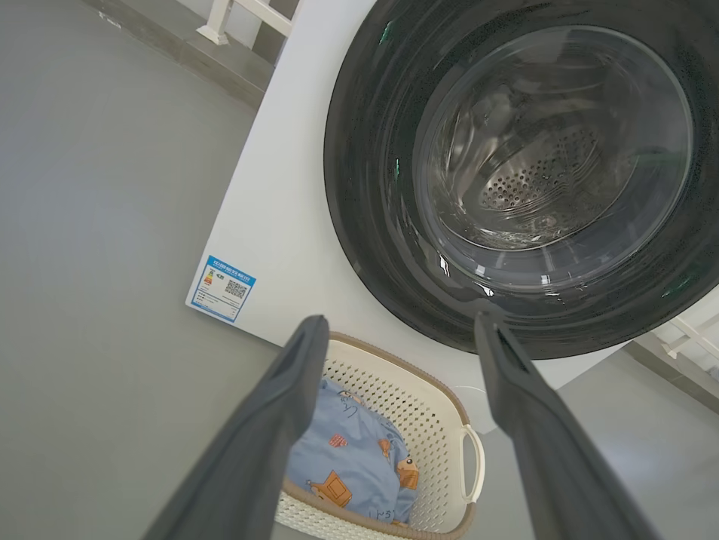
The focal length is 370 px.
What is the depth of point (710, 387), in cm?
162.7
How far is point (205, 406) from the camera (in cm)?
48.1
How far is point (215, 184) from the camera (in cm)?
77.7
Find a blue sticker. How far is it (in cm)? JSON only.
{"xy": [219, 297], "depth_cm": 52.5}
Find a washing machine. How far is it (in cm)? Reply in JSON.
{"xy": [524, 156], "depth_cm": 43.8}
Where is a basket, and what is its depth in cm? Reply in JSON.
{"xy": [400, 391], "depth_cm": 58.7}
